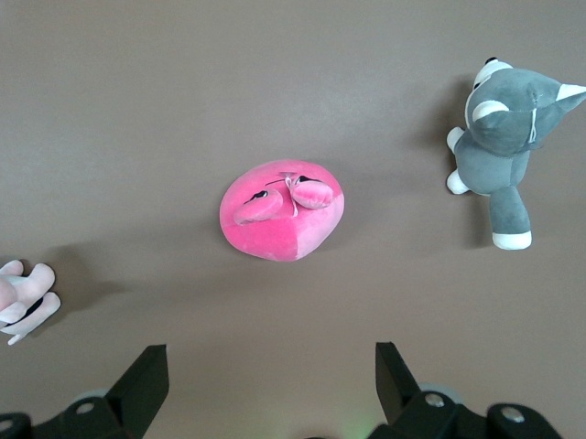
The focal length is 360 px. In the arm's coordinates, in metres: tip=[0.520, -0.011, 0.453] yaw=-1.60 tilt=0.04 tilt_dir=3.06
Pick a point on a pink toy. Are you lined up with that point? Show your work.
Pink toy: pixel (279, 210)
Going straight down, the gripper lands at: (285, 229)
Gap right in the image ≈ -0.006 m
Gap up in the image ≈ 0.027 m
Image right, in the arm's axes = (cos(yaw), sin(yaw)) = (cos(-1.60), sin(-1.60)) = (-0.029, -1.000)
Image up, in the arm's axes = (-sin(yaw), cos(yaw)) = (1.000, -0.029)
Move = gap right * image right + gap up * image up = -0.006 * (-0.029, -1.000) + 0.027 * (1.000, -0.029) = (0.027, 0.005) m
New position = tip + move = (0.520, -0.011) + (0.027, 0.005) = (0.547, -0.006) m
Length of the move = sqrt(0.027^2 + 0.005^2) = 0.027 m
Lined up (within 0.02 m)? 0.027 >= 0.02, so no
